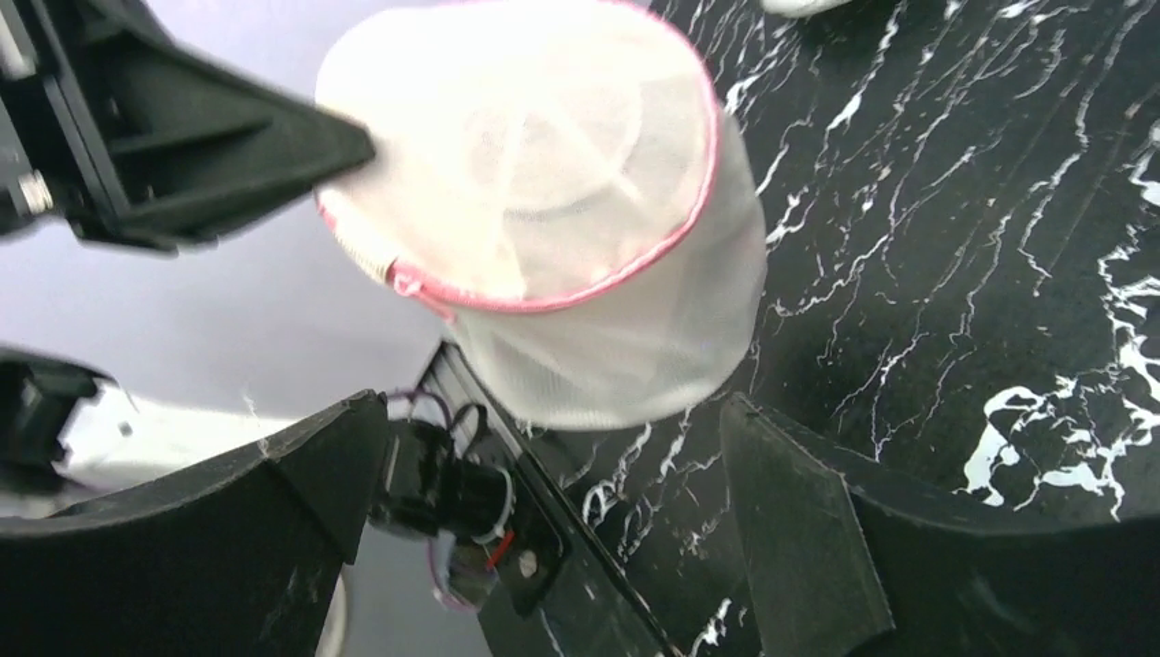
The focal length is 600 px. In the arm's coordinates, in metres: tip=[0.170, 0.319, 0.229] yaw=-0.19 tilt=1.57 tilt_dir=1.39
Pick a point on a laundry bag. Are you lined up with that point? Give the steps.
Laundry bag: at (549, 211)
Going straight down, the gripper lands at: (934, 572)
Offset right in the image ≈ -0.018 m
Offset up in the image ≈ 0.101 m
Image right, in the arm's axes = (cos(yaw), sin(yaw)) = (cos(-0.19), sin(-0.19)) = (0.982, -0.189)
Image up, in the arm's axes = (-sin(yaw), cos(yaw)) = (0.189, 0.982)
Move = offset right * image right + offset up * image up = -0.018 * (0.982, -0.189) + 0.101 * (0.189, 0.982) = (0.001, 0.103) m
New position = tip + move = (0.170, 0.319) + (0.001, 0.103) = (0.171, 0.422) m
Distance to move = sqrt(0.001^2 + 0.103^2) = 0.103 m
Lined up (within 0.02 m)? 0.103 >= 0.02, so no
